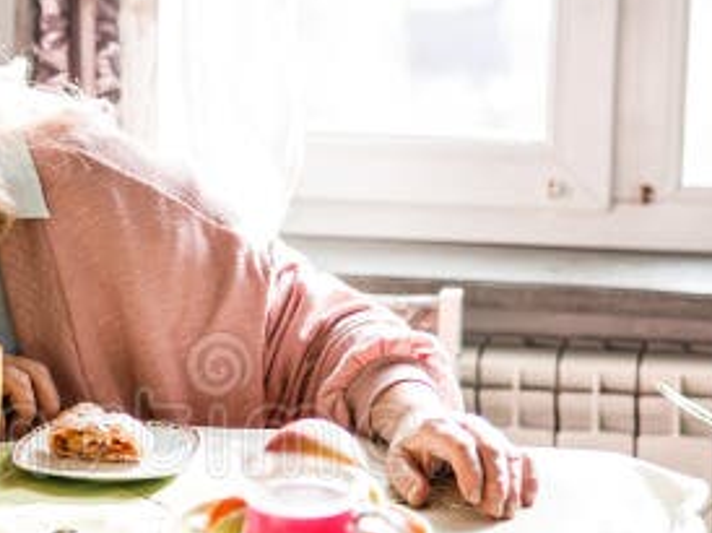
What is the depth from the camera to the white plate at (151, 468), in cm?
184.9
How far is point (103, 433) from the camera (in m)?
1.84
